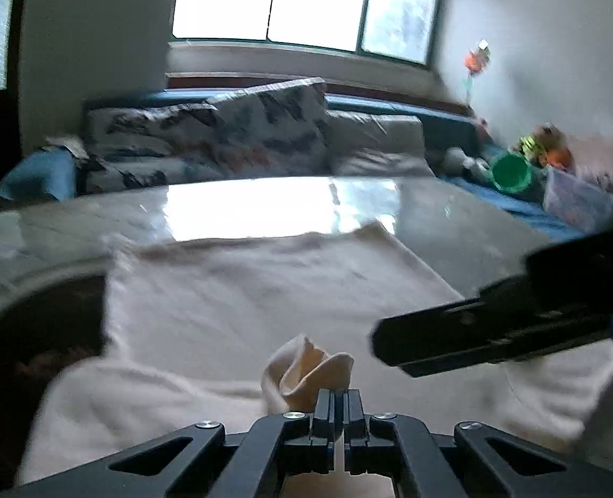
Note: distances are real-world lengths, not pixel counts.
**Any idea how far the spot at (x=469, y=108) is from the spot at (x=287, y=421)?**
291 centimeters.

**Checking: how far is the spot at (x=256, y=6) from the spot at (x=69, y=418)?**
282 centimeters.

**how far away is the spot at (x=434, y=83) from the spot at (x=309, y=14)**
111 centimeters.

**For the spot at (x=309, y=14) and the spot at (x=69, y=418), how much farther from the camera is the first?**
233 centimeters.

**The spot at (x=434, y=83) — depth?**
287 centimeters.

